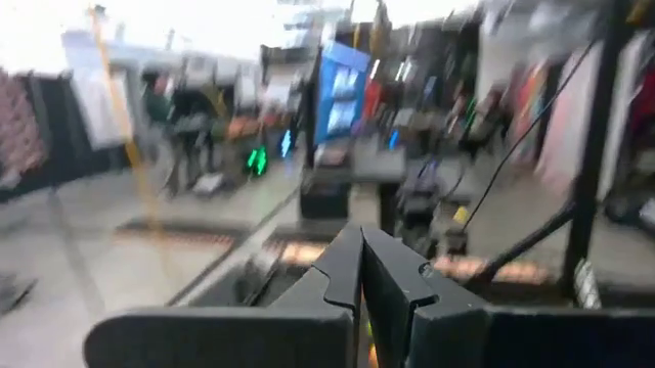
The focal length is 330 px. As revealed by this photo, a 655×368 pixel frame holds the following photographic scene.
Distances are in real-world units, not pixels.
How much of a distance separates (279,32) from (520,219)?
4.034 m

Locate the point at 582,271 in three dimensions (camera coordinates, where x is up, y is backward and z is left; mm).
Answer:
(-184, -718, -553)

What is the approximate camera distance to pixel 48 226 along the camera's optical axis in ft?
11.536

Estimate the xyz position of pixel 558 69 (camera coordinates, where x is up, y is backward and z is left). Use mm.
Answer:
(1149, -3179, -2209)

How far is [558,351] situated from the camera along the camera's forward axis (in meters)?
0.035

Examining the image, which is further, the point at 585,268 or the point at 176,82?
the point at 176,82

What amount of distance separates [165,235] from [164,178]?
6.193 feet

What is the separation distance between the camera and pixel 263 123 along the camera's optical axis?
16.760 feet

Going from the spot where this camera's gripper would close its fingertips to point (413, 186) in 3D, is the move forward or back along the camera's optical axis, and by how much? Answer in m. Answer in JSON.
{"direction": "forward", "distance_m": 0.655}

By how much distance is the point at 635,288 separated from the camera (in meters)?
0.771

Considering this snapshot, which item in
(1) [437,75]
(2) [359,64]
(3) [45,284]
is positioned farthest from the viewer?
(1) [437,75]

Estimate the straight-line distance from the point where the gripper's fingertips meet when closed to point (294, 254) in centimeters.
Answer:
94.4

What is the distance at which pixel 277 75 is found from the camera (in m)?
4.982

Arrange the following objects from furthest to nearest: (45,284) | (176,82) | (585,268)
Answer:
(176,82), (45,284), (585,268)

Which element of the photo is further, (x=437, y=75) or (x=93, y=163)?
(x=93, y=163)

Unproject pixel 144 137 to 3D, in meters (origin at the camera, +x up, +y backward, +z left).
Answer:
(0.711, -4.691, 2.642)

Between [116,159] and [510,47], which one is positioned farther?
[116,159]

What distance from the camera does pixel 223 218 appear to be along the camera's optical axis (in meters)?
3.708

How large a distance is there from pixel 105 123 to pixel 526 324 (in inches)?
218.29

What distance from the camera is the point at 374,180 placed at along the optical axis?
1380 millimetres

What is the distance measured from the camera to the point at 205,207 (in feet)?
13.293

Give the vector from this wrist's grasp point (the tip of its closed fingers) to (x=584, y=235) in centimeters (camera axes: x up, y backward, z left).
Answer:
(-8.5, -59.5, -53.7)

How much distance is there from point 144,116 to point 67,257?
2395 millimetres

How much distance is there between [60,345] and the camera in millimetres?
1870

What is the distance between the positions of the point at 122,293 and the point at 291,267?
202.9cm

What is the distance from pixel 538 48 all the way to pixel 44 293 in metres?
4.811

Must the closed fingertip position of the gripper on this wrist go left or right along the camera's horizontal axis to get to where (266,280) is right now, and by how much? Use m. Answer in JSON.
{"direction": "left", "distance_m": 0.176}
